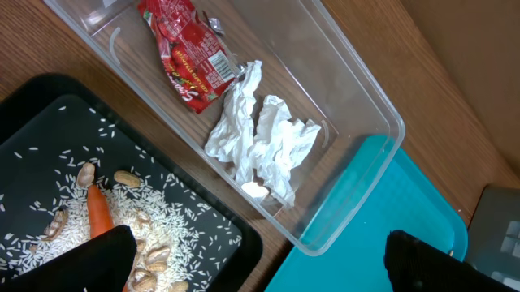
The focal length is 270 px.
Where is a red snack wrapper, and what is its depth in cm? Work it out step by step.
Pixel: (196, 62)
Edges: (162, 60), (214, 35)
Size in the image = sqrt((214 - 162)**2 + (60 - 35)**2) = 58 px
True size ~ 6.1 cm
Depth = focal length * true size / size in the image = 270 * 6.1 / 58 = 28.4 cm
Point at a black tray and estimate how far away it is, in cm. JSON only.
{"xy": [51, 92], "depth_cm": 24.8}
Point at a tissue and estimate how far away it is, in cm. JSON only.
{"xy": [230, 142], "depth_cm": 29.7}
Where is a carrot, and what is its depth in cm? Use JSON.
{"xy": [100, 218], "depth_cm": 24.4}
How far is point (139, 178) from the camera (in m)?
0.276
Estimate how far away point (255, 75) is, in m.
0.317
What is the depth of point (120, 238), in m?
0.086
